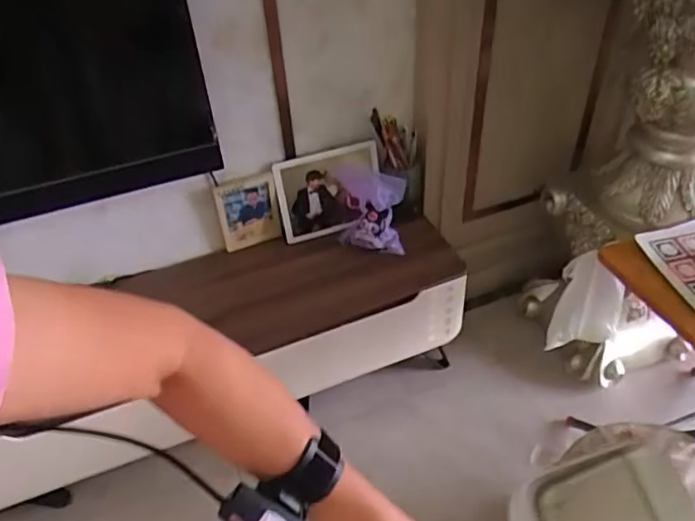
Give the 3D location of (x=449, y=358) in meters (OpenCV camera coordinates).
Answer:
(0.316, 0.303, 1.810)

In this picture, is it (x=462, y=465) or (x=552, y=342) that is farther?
(x=462, y=465)

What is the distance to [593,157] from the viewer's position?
182.7cm

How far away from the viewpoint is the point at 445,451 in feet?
5.343

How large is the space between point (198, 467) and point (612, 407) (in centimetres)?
113.6

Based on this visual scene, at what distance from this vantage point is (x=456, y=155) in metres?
2.041

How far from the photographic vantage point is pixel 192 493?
1.417 m

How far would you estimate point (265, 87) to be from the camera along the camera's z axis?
4.315 feet

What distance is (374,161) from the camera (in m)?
1.519

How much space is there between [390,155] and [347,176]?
0.122 m

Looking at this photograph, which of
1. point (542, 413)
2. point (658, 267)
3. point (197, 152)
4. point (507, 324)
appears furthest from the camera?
point (507, 324)

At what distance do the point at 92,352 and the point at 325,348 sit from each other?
1.103 m

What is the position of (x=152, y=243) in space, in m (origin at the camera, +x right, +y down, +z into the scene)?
(-0.512, -0.046, 1.520)

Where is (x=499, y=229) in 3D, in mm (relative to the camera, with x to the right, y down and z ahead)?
(498, -104, 1918)

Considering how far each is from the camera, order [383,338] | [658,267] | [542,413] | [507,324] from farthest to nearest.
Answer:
[507,324], [542,413], [383,338], [658,267]

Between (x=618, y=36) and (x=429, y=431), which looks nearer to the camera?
(x=618, y=36)

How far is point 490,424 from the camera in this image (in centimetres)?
168.0

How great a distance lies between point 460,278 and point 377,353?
0.290 metres

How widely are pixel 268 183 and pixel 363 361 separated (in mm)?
524

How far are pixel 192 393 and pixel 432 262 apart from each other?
1113 mm

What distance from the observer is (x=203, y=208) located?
149.5 cm

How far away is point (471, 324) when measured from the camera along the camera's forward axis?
1.871 meters
